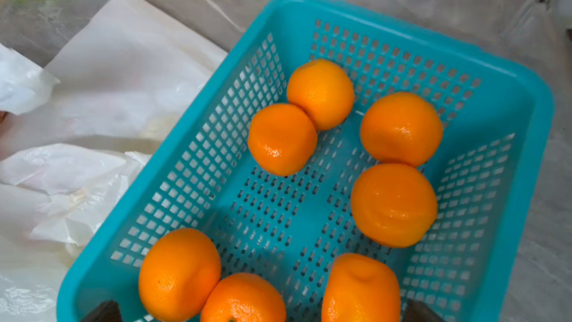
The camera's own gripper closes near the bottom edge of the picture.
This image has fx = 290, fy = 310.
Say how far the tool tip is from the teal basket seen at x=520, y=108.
about 259 mm
